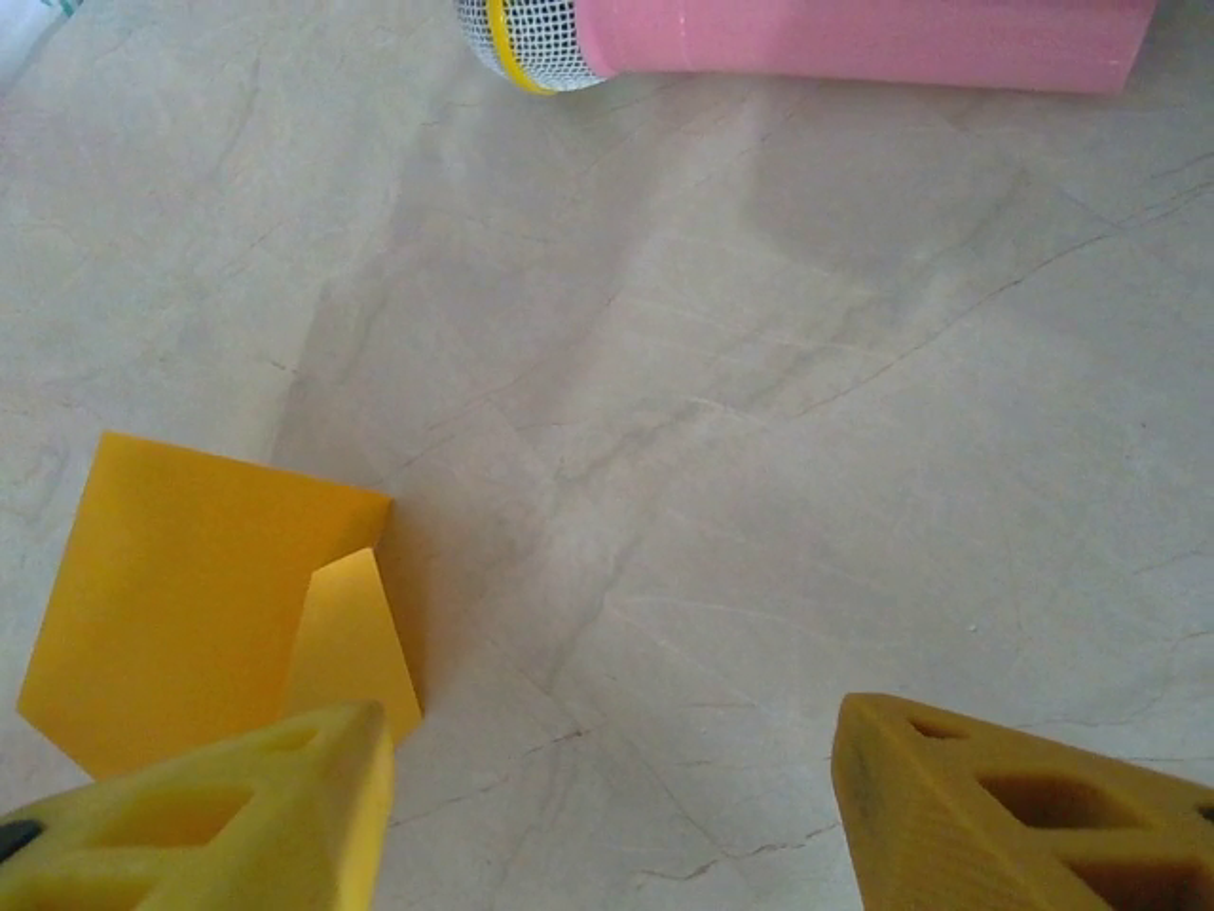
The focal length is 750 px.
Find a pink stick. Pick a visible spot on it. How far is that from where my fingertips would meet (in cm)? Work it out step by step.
Where the fingertips would meet: at (610, 739), depth ≈ 9.3 cm
Pink stick: at (854, 38), depth ≈ 17.6 cm
Forward = object depth − fingertip depth = 17.6 − 9.3 = 8.3 cm
Right of the fingertips ≈ 5.9 cm
Down from the fingertips ≈ -13.5 cm
Straight-line distance = √(forward² + right² + down²) = √(8.3² + 5.9² + (-13.5)²) = 16.9 cm
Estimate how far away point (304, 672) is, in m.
0.234
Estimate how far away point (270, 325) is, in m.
0.324
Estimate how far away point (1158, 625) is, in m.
0.165
